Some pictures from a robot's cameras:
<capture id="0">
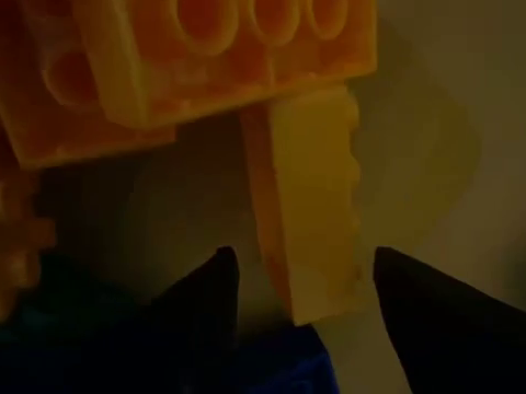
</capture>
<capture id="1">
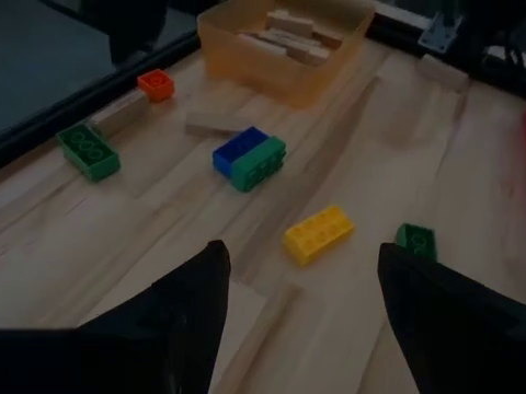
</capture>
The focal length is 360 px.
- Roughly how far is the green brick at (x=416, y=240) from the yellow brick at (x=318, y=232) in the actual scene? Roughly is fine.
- 4 inches.
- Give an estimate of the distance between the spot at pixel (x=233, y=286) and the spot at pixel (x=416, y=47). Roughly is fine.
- 21 inches.
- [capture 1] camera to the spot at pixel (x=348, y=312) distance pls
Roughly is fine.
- 12 inches.
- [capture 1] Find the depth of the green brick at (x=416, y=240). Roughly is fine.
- 13 inches.
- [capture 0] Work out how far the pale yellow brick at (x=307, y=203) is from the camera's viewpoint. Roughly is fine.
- 4 inches.
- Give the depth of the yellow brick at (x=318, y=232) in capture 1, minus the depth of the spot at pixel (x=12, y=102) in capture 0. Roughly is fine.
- 10 inches.
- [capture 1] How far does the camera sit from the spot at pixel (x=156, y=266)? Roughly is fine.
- 12 inches.
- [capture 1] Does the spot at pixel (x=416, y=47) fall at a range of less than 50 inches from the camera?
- Yes.
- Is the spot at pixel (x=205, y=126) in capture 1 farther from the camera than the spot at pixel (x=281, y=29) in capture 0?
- Yes.
